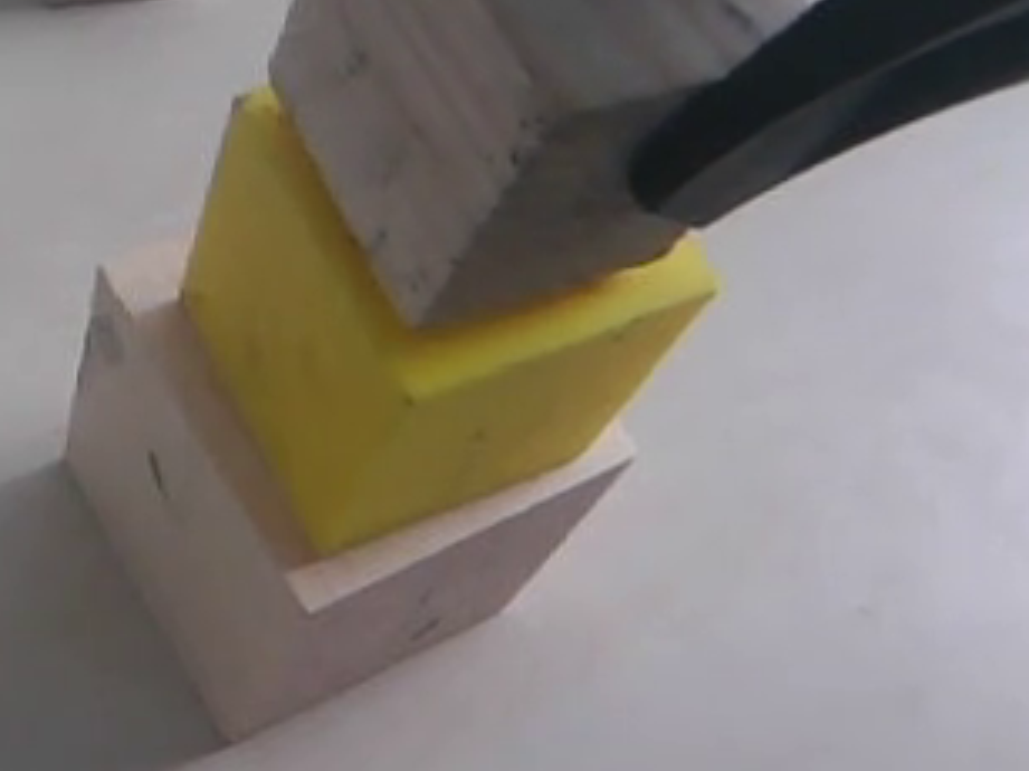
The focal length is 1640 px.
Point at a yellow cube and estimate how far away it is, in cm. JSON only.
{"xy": [387, 420], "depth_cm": 25.4}
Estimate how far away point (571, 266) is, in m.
0.245
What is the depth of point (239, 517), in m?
0.303
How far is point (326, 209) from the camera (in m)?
0.254
